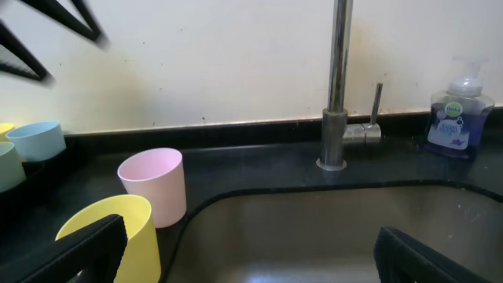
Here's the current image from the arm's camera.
Work out how far left or right the faucet at (338,86) is from the claw. Report lengths in metres.
Answer: 0.120 meters right.
Relative to the hand, does the soap bottle at (460,110) fall on the left or right?
Answer: Right, no doubt.
Distance from the jaw tips to the faucet at (338,86) along the approach axis? Report lengths in metres.
Answer: 0.295 meters more.
Quick check: fingertips to the pink cup at (153,192), along the approach axis, how far? Report lengths in metres.
Answer: 0.162 meters or so.
How far apart sideways are the gripper tips and the pink cup at (153,192), and in what direction? Report lengths in metres.
Answer: About 0.115 meters left, I think.
